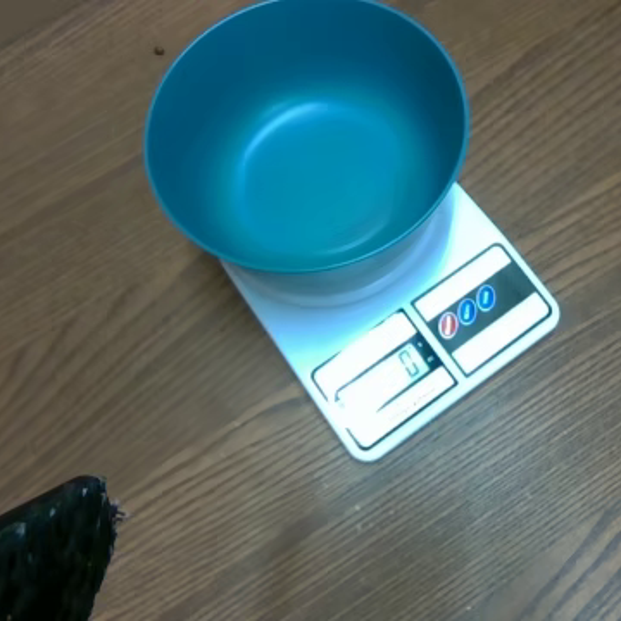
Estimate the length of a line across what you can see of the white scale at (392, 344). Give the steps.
True span ~ 15.3 cm
Opposite edges: (291, 368), (498, 227)
Span in pixels = sqrt((498 - 291)**2 + (368 - 227)**2) = 250 px
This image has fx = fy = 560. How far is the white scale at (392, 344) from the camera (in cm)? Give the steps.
Depth = focal length * true span / span in pixels = 560 * 15.3 / 250 = 34.3 cm
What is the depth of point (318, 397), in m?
0.324
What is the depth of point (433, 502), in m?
0.321
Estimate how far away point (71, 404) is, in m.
0.351
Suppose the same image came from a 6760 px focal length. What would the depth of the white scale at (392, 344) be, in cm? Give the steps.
Depth = focal length * true span / span in pixels = 6760 * 15.3 / 250 = 413.7 cm
